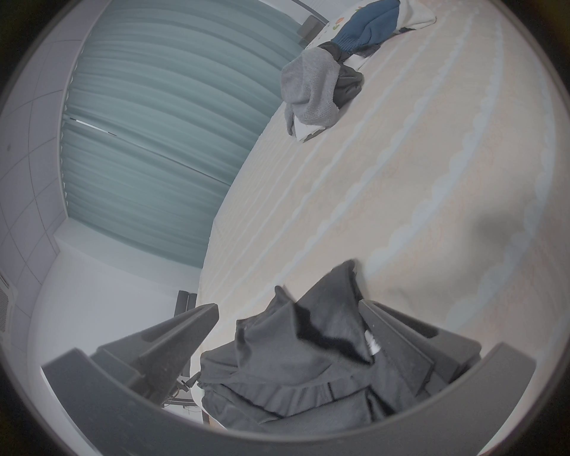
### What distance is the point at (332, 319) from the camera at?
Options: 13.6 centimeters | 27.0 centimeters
13.6 centimeters

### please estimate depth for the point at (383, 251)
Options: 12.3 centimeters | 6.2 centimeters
12.3 centimeters

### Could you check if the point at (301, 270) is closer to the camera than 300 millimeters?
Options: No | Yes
Yes

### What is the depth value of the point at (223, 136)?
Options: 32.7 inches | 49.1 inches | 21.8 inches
49.1 inches

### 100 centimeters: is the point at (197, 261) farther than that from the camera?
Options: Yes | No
Yes

